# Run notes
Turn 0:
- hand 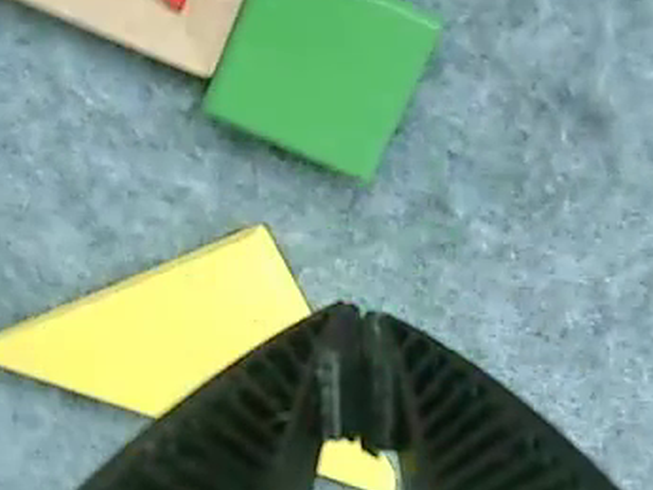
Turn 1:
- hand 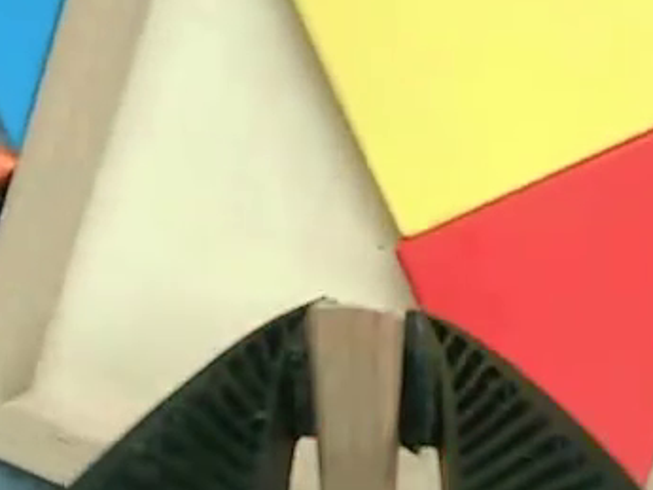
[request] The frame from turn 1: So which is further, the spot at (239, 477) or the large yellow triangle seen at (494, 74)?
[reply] The large yellow triangle seen at (494, 74)
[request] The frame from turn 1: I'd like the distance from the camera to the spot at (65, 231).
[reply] About 0.146m
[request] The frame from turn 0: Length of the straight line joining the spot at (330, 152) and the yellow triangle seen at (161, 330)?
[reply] About 0.054m
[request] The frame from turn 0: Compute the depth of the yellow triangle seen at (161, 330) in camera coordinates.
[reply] About 0.185m
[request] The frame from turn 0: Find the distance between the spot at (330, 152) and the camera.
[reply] About 0.165m
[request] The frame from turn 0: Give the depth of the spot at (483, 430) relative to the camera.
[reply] About 0.099m
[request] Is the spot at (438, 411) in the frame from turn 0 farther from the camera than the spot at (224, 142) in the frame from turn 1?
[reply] No
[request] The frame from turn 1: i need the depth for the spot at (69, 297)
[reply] About 0.151m
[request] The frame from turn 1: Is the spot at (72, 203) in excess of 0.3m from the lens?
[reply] No
